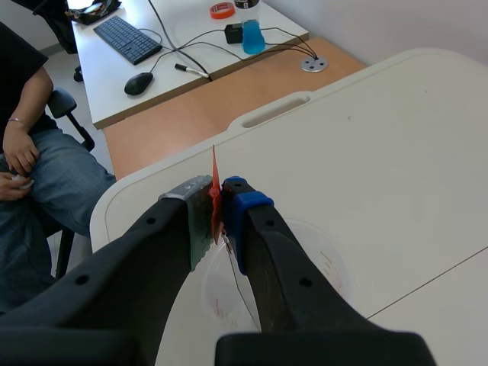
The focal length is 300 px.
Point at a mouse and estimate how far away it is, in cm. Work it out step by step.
Location: (138, 83)
Endpoints: (127, 94), (149, 72)
Span in pixels = √((149 - 127)² + (94 - 72)²) = 31 px
True span ≈ 9.7 cm
Depth = focal length × true span / span in pixels = 300 × 9.7 / 31 = 93.9 cm
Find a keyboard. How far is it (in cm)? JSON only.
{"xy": [126, 40], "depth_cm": 107.2}
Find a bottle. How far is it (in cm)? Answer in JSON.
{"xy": [249, 26], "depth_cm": 86.8}
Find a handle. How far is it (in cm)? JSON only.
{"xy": [290, 102], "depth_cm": 43.0}
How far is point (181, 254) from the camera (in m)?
0.100
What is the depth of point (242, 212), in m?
0.100
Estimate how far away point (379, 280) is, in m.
0.261
